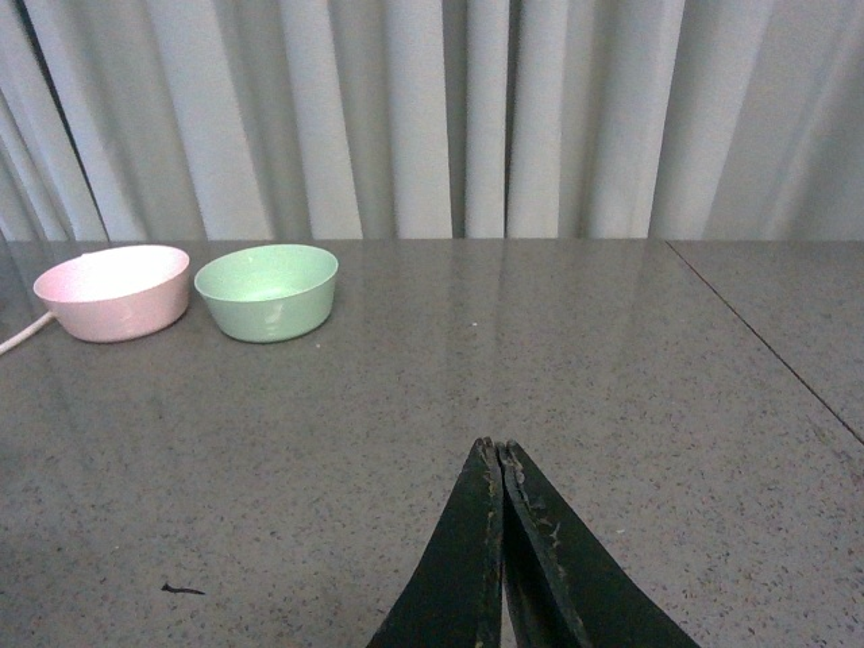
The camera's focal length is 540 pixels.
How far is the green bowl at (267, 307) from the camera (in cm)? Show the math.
Physical size: about 10.0 cm
Edge pixels: (206, 300), (333, 286)
Size in the image = sqrt((333 - 206)^2 + (300 - 286)^2) = 128 px
Depth = focal length * physical size / size in the image = 540 * 10.0 / 128 = 42.2 cm
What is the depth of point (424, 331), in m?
0.459
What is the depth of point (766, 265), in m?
0.576
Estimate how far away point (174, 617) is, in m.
0.240
